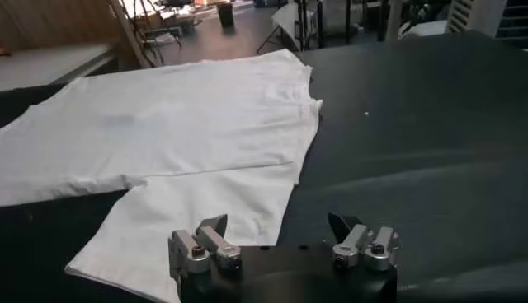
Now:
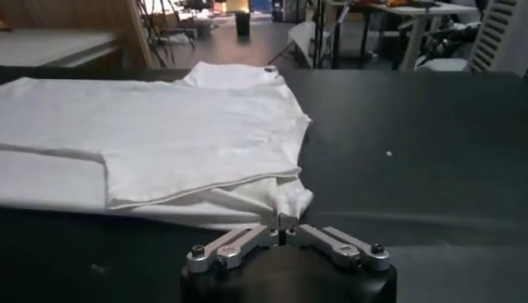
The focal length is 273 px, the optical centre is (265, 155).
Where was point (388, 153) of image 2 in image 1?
[367, 114]
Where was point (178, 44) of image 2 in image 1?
[165, 45]
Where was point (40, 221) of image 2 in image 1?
[99, 202]
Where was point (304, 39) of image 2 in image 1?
[288, 21]
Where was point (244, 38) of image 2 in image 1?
[229, 29]
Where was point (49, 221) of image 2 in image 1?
[106, 201]
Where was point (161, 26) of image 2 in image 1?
[145, 29]
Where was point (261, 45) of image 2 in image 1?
[247, 34]
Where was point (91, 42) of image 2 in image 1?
[88, 55]
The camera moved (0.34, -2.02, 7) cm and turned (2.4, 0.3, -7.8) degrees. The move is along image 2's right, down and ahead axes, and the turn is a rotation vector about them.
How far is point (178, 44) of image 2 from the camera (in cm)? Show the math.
Match in image 1: (165, 45)
Lens distortion: small
With the camera's turn undone = (165, 45) rotated by (-2.4, -0.3, 7.8) degrees = (180, 46)
Disparity in x = 180 − 178 = 2 px, too small to triangulate
Depth by eye ≈ 436.9 cm
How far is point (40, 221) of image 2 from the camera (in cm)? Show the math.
Match in image 1: (99, 202)
Lens distortion: small
With the camera's turn undone = (99, 202) rotated by (-2.4, -0.3, 7.8) degrees = (90, 191)
Disparity in x = 90 − 40 = 50 px
Pixels from centre = 90 − 265 = -175 px
Depth = (focal length × move right − pixels from centre × move ahead) ÷ disparity = (273 × 0.34 − (-175) × 7) ÷ 50 = (92.82 − (-1225)) ÷ 50 = 1317.82 ÷ 50 = 26.4 cm
